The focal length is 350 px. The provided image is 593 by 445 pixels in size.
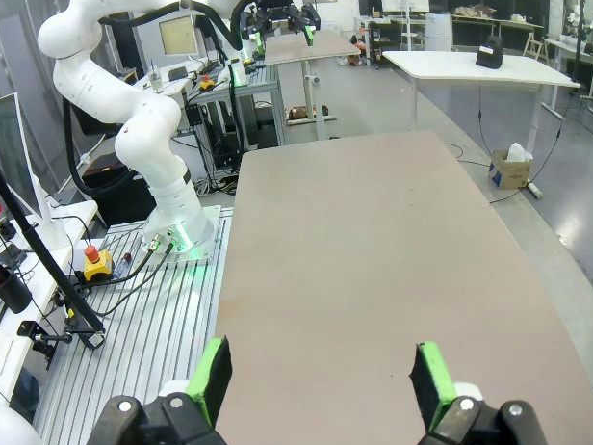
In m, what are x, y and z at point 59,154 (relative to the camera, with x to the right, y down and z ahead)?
(-2.858, -0.857, 3.416)

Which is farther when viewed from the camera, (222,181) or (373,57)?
(373,57)

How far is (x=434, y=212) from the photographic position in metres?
0.71

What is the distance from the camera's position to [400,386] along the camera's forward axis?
430 mm

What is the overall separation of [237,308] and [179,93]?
201.4 cm

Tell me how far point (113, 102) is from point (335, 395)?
0.74m

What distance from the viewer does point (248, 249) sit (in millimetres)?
696

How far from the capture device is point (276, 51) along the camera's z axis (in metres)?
2.18

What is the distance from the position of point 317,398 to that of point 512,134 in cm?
325.0

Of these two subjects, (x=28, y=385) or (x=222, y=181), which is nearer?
(x=28, y=385)

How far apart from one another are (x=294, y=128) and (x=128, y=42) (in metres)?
3.73

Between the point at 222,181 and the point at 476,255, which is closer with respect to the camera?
the point at 476,255

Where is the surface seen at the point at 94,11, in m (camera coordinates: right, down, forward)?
(-0.427, -0.458, 0.545)

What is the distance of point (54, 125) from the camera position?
10.699 feet

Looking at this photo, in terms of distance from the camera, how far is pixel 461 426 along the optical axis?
8.5 centimetres

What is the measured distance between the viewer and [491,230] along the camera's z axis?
0.64 metres

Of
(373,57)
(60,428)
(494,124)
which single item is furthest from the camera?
(373,57)

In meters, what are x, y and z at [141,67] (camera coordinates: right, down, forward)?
(-2.632, -2.663, 5.057)

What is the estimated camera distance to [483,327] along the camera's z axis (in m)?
0.47

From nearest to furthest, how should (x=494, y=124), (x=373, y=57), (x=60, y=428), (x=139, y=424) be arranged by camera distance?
1. (x=139, y=424)
2. (x=60, y=428)
3. (x=494, y=124)
4. (x=373, y=57)

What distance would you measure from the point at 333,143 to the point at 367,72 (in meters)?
4.22

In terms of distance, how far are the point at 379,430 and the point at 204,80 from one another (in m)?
2.36

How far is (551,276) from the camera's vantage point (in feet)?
4.83
